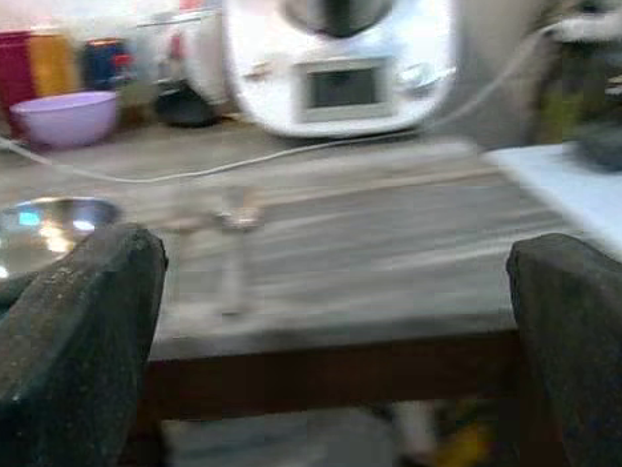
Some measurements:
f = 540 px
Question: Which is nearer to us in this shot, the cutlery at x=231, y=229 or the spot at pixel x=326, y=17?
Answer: cutlery at x=231, y=229

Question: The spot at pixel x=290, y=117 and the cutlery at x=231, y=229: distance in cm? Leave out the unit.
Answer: 27.7

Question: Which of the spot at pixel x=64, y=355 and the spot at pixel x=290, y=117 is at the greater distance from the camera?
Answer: spot at pixel x=290, y=117

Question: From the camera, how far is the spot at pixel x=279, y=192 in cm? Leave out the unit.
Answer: 55.1

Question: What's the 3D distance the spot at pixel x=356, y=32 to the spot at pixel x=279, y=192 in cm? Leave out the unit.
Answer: 30.3

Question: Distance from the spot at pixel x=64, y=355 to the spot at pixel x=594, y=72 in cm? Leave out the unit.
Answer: 87.7

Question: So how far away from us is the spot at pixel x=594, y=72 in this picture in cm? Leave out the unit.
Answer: 78.1

